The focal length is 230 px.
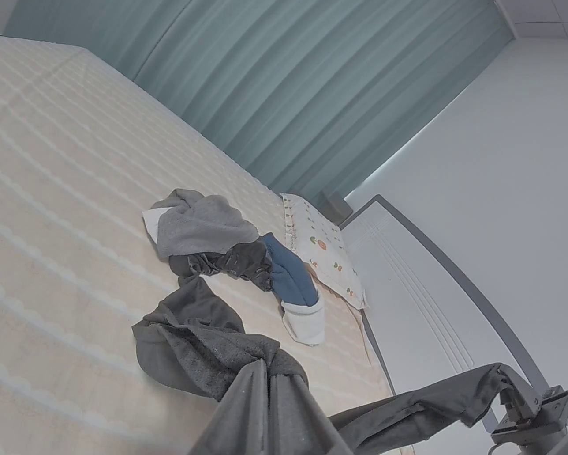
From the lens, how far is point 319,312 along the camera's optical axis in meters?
0.512

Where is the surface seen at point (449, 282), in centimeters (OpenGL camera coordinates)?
(62.4, -19.2, -73.9)

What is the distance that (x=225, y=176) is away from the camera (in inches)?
37.84

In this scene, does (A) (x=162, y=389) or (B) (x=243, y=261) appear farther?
(B) (x=243, y=261)

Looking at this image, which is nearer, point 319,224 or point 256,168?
point 319,224

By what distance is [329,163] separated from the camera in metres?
1.657

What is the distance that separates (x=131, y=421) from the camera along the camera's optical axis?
0.167m

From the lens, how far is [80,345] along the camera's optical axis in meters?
0.184

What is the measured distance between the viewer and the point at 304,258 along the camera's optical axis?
83.0 cm

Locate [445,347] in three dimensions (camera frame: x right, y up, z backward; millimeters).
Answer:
(536, -377, -598)

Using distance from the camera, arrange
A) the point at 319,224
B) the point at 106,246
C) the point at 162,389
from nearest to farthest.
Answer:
the point at 162,389 → the point at 106,246 → the point at 319,224

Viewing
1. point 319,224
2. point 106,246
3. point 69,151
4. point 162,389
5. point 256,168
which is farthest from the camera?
point 256,168

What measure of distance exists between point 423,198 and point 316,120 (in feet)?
2.758

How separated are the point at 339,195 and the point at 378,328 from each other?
1.154 meters

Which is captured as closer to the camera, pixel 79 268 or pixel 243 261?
pixel 79 268

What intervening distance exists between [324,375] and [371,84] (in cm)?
168.0

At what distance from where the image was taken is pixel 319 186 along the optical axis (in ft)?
5.702

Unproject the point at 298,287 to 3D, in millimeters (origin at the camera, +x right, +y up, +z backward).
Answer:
(36, -146, -544)

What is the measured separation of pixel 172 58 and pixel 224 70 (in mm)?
354

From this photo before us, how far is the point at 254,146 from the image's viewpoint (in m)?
1.529

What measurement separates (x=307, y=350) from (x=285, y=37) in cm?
163.6

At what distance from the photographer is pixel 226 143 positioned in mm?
1495

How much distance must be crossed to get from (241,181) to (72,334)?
0.964 m
